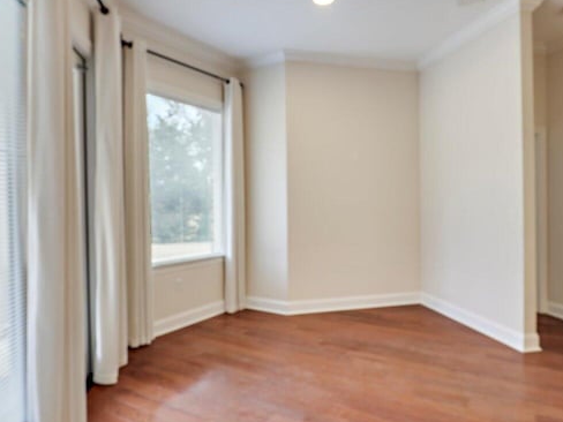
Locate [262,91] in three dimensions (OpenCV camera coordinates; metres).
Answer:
(-0.21, -1.34, 4.48)

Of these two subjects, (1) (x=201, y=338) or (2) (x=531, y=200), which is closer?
(2) (x=531, y=200)

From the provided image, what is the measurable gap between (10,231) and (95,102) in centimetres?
133

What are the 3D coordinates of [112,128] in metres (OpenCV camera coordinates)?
(-1.18, -0.58, 2.87)

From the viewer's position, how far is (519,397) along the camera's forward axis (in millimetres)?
2329

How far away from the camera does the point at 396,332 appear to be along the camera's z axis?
11.9 feet

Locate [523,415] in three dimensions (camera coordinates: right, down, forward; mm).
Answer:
(1365, 1158, 2120)

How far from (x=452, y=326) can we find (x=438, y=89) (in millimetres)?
2517

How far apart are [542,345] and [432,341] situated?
0.90 m

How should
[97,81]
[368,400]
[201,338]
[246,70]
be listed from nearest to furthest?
[368,400]
[97,81]
[201,338]
[246,70]

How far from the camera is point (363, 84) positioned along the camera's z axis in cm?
448

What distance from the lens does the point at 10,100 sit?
1.94m

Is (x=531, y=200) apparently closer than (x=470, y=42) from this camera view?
Yes

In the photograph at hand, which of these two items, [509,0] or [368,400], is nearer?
[368,400]

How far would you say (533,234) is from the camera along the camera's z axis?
3052 millimetres

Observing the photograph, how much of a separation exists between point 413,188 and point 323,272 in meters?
1.48

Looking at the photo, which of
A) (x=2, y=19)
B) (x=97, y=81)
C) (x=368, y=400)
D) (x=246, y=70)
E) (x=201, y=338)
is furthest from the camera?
(x=246, y=70)

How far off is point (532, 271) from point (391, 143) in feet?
6.93

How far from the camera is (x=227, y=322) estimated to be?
13.5 feet

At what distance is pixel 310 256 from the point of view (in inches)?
173

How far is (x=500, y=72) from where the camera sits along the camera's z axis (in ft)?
10.7

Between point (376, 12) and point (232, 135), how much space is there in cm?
191

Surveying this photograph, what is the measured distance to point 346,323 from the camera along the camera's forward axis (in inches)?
156
